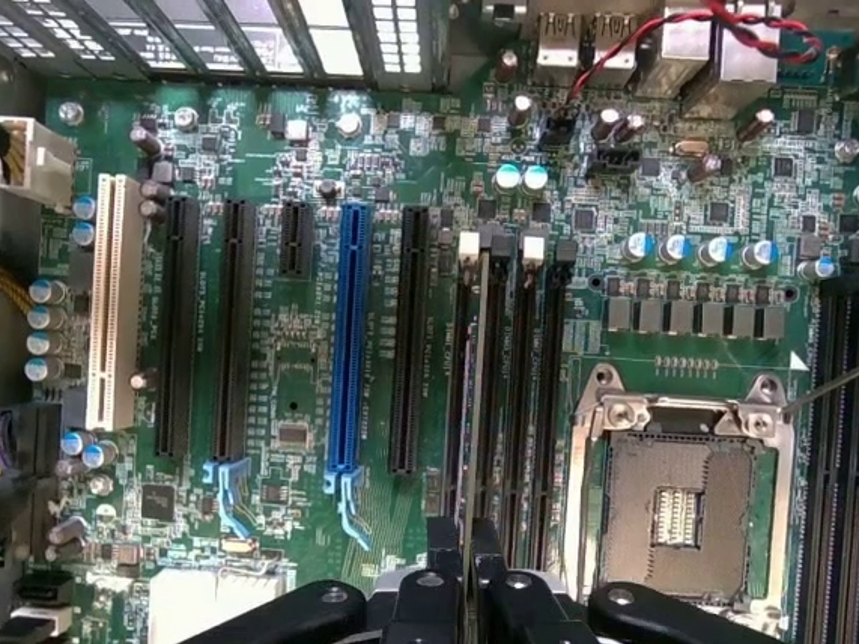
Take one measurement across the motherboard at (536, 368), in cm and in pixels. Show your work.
Real span: about 27.1 cm
Edge pixels: (40, 382), (813, 361)
Apparent span = sqrt((813 - 40)^2 + (382 - 361)^2) = 773 px
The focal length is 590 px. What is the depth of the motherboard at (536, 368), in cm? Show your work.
Depth = focal length * real span / apparent span = 590 * 27.1 / 773 = 20.7 cm
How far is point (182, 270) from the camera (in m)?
0.200
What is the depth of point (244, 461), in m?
0.206
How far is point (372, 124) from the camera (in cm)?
20.7
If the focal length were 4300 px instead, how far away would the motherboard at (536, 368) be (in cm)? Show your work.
Depth = focal length * real span / apparent span = 4300 * 27.1 / 773 = 150.8 cm
